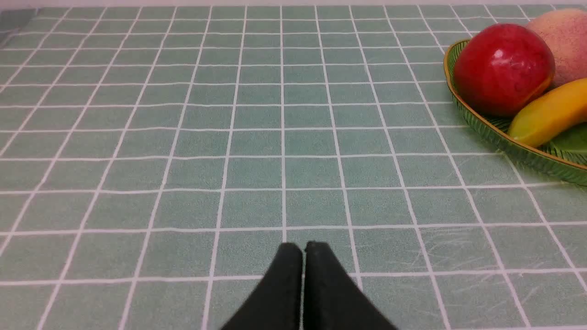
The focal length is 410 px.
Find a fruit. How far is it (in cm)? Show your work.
Pixel: (504, 64)
Edges: (476, 35), (529, 102)
Size in the image = √((529 - 476)² + (102 - 35)²) = 85 px
True size ≈ 7.7 cm
Distance from the camera = focal length × true size / size in the image = 410 × 7.7 / 85 = 37.1 cm
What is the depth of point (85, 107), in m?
0.412
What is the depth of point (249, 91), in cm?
43.8
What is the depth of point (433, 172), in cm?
35.5
